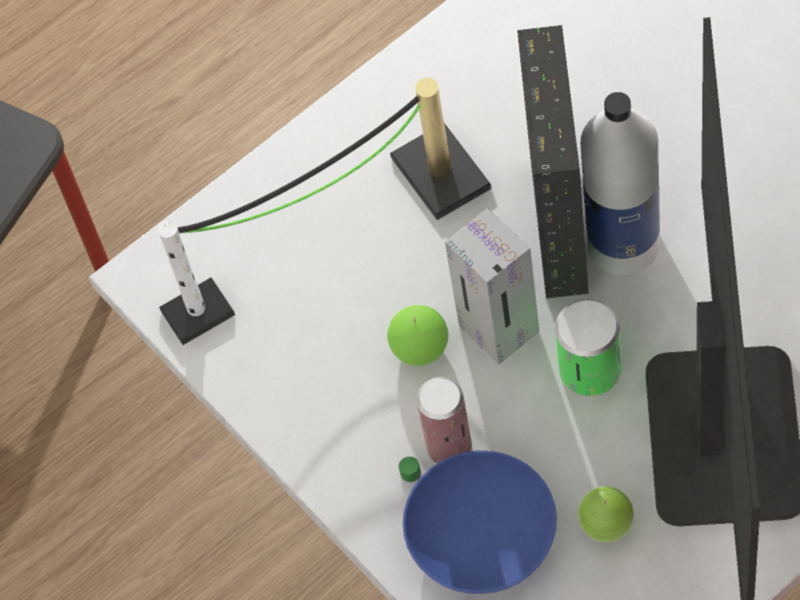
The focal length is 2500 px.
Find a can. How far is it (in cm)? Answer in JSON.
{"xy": [443, 418], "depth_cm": 278.8}
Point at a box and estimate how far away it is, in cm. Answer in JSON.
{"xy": [554, 160], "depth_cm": 275.1}
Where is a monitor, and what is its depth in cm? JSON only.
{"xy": [716, 400], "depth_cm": 274.1}
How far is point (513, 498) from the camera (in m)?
2.87
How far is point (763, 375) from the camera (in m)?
2.91
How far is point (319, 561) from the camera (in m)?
3.82
